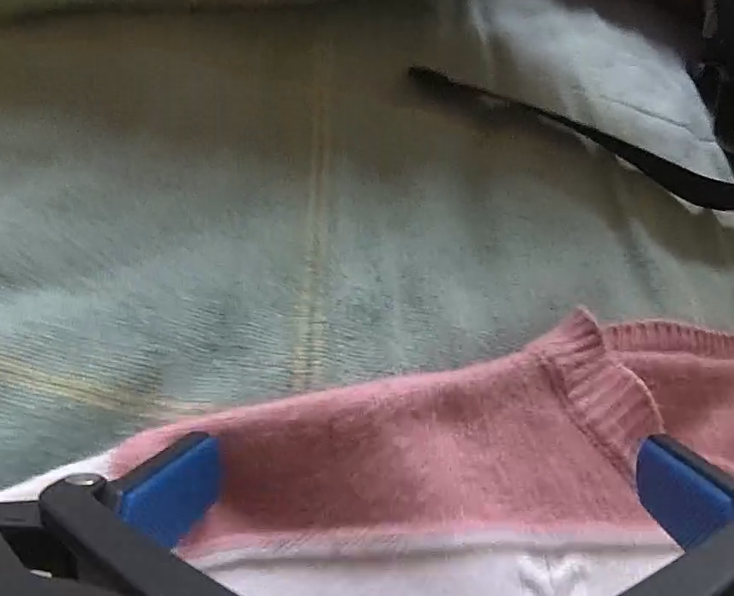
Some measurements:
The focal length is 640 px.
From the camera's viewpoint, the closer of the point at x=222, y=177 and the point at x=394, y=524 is the point at x=394, y=524.
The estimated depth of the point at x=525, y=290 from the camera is 22 centimetres.
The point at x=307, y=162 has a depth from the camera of 23 centimetres.
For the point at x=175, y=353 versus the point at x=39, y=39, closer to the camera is the point at x=175, y=353.
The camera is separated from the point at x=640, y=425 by 19 centimetres.
